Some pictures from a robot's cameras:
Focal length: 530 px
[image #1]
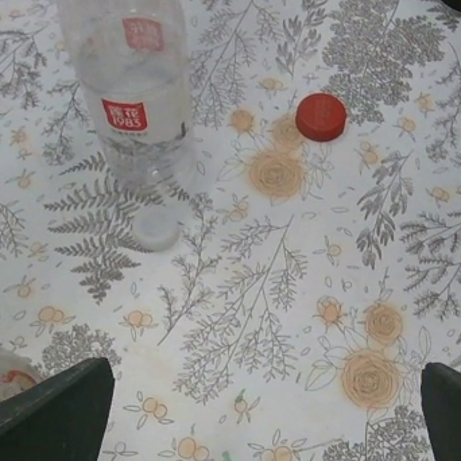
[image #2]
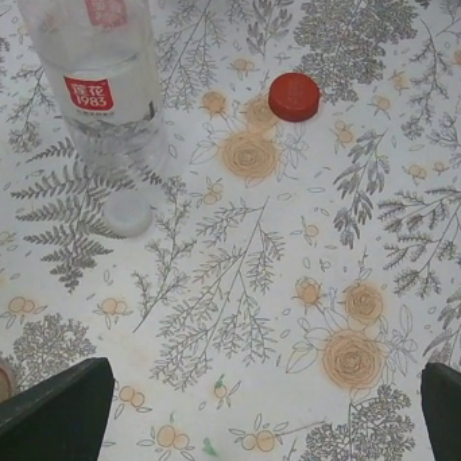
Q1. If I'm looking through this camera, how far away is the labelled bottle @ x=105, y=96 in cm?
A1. 29.8

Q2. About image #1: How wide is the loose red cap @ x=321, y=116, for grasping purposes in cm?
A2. 3.9

